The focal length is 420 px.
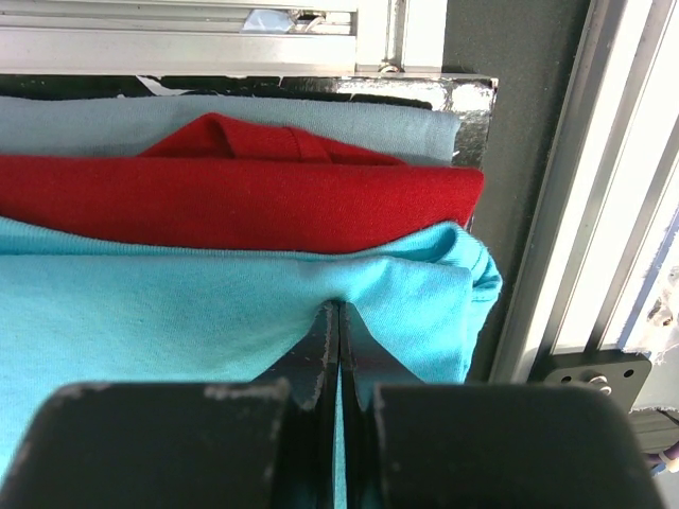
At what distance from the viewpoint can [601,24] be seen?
0.16 m

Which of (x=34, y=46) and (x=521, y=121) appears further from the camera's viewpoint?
(x=521, y=121)

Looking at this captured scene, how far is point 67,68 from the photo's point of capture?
143mm

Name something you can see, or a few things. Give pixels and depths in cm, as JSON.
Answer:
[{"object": "aluminium frame post", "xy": [552, 213], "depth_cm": 19.7}, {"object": "red t-shirt", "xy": [243, 196], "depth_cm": 13.0}, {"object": "turquoise t-shirt", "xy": [159, 318], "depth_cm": 13.4}]

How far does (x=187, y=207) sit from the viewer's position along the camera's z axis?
0.422ft

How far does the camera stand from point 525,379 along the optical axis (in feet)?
0.79

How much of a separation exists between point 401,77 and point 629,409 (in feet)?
0.81

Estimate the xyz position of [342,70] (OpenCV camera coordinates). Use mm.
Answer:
(-1, -73, 161)

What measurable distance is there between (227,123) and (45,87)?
0.06 metres

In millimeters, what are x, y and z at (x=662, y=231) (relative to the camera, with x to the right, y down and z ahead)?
(157, -14, 203)

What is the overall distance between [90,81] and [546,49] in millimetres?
173

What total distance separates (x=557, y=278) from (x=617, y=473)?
20.1cm

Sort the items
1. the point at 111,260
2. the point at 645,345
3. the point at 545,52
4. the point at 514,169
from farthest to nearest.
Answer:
the point at 645,345 > the point at 514,169 > the point at 545,52 > the point at 111,260

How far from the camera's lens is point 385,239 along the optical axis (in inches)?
5.71

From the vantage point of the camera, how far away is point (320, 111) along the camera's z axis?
5.42 inches

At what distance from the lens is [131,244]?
5.10 inches

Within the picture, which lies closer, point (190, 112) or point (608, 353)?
point (190, 112)

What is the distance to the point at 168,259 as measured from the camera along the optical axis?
0.13m
